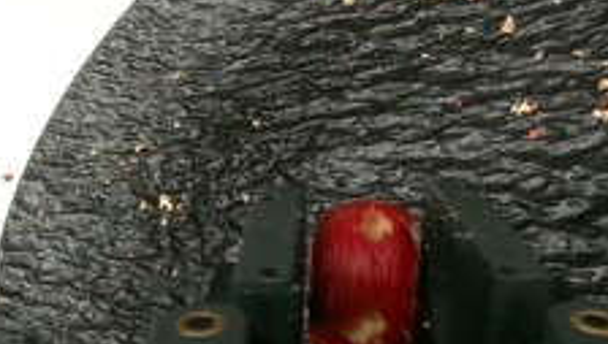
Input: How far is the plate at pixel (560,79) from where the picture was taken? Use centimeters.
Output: 12.1
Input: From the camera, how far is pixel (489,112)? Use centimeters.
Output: 12.8
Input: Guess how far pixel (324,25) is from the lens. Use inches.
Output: 6.8
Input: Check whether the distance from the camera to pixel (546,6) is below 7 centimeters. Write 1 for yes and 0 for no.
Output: 0
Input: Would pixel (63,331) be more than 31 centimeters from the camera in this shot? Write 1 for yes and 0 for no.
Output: 0
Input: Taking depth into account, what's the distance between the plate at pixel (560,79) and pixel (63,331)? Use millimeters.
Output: 138
